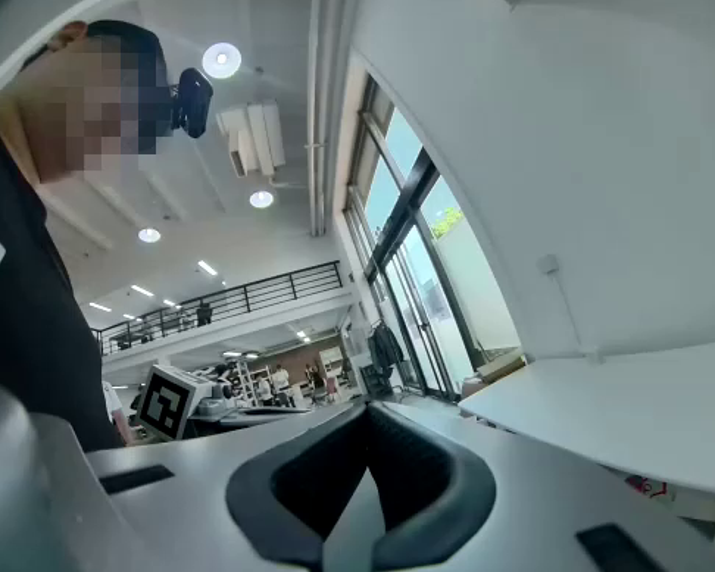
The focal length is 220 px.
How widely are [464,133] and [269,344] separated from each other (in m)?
5.277

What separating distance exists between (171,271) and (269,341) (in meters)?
3.080

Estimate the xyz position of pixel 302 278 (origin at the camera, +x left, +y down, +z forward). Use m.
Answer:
(1.347, -0.185, 5.329)

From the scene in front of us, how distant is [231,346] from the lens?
4799mm

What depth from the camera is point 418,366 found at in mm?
3406

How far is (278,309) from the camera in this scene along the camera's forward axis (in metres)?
4.953

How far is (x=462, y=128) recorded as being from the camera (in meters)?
1.196

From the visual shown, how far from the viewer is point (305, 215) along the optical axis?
554.4cm

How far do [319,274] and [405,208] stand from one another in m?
3.231

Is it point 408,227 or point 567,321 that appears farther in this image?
point 408,227

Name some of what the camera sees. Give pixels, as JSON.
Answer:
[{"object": "table", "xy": [664, 419]}]

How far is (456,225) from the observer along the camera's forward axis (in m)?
2.001

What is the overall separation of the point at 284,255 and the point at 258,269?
74.0 cm

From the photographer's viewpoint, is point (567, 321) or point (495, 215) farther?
point (495, 215)

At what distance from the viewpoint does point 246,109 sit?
2947mm

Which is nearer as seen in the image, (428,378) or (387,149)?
(387,149)

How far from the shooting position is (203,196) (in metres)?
4.394

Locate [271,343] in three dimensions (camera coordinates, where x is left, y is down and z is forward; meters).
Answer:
(2.054, 1.347, 4.984)
